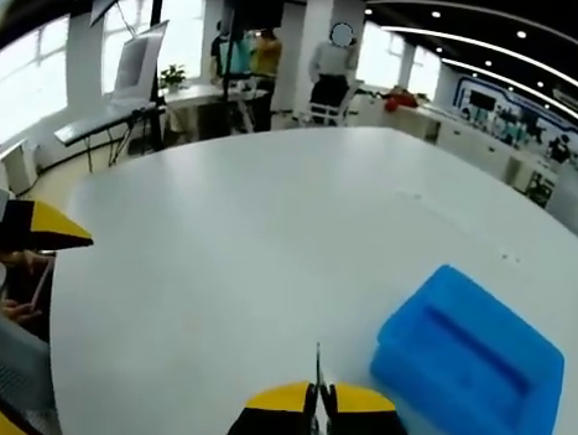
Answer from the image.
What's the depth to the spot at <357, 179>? 49.4 cm
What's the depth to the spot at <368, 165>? 57.1 cm
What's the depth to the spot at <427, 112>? 267.2 cm
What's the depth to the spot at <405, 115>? 264.0 cm
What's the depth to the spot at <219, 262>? 27.5 cm
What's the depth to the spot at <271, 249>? 29.8 cm
